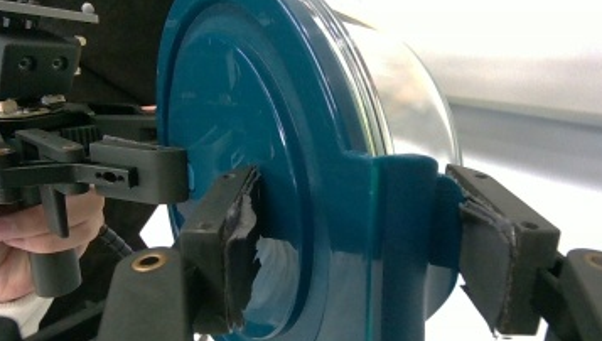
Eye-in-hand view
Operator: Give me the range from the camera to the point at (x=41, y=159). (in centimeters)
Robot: I'd estimate 16.3 centimeters.
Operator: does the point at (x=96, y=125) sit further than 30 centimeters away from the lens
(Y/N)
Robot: N.
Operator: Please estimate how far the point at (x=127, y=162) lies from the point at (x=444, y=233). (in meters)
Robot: roughly 0.124 meters
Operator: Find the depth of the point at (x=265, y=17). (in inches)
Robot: 3.6 inches.
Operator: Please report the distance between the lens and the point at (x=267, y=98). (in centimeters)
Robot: The point at (x=267, y=98) sits about 9.3 centimeters away.
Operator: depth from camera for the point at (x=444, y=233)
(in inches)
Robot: Around 3.4 inches.
